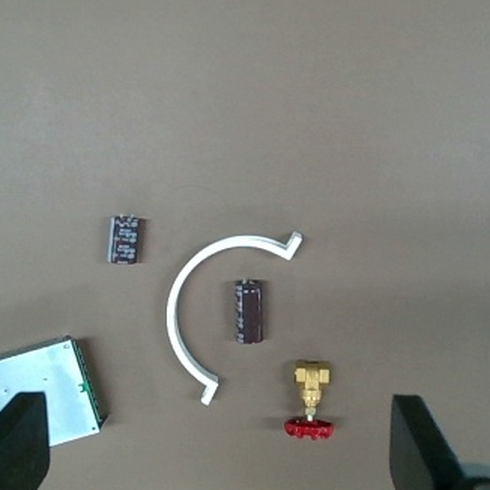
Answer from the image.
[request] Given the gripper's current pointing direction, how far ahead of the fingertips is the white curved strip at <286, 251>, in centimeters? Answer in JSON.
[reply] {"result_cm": 42.6}
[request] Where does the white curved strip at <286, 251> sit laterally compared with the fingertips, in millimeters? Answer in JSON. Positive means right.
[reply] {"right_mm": 40}
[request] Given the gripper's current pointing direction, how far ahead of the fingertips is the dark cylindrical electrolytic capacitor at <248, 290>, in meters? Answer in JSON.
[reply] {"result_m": 0.424}
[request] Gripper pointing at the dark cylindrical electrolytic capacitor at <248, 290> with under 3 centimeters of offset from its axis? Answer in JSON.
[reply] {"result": false}
